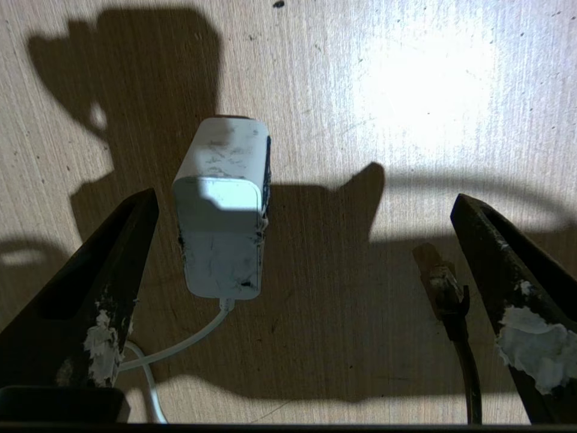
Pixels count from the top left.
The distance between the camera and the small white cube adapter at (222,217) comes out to 0.123 m.
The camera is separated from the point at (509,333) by 0.098 m.
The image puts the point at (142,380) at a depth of 0.217 m.
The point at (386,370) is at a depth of 0.220 m.
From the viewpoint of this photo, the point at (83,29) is 0.154 m away.
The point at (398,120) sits 0.169 m from the camera.
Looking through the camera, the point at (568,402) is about 0.080 m away.
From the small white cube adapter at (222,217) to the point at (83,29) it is 0.102 m.
